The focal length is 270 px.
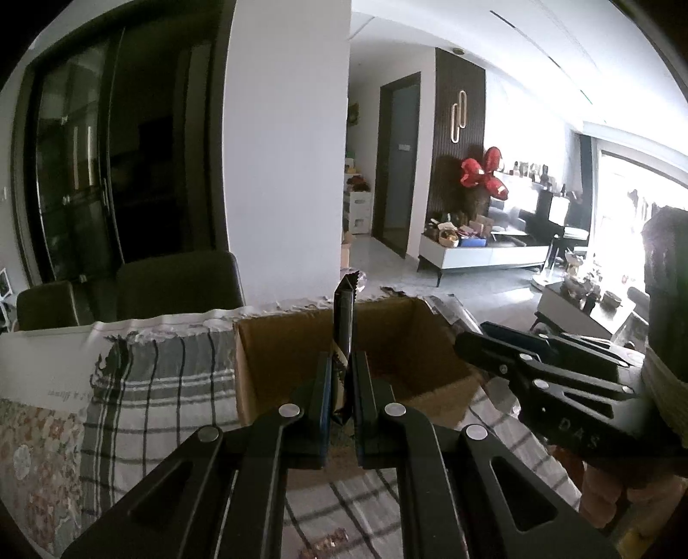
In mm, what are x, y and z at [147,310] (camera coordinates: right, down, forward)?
(-483, 46, 530)

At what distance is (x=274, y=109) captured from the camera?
96.7 cm

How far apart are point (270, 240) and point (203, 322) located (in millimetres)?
835

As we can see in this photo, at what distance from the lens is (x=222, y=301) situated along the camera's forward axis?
0.587 metres

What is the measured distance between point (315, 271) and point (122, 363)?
1.146m

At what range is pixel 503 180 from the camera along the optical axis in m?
2.330

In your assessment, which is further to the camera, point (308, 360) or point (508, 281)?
point (508, 281)

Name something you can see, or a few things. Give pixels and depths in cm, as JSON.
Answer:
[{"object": "checked tablecloth", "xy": [163, 387], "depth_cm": 34.1}, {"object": "dark snack packet", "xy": [344, 318], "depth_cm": 13.2}]

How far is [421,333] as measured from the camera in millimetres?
331

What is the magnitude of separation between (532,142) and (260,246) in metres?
3.357

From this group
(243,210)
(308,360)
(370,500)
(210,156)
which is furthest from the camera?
(243,210)

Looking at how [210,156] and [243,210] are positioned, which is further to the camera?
[243,210]

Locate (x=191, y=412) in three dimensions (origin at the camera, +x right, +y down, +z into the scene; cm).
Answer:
(-21.8, 17.6, 31.3)

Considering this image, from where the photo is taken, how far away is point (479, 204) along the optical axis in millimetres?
2267

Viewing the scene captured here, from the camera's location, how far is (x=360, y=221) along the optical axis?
11.408ft

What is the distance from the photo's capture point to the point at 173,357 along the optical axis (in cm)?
40.5

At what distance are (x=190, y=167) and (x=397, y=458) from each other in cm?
147.5

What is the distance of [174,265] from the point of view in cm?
55.8
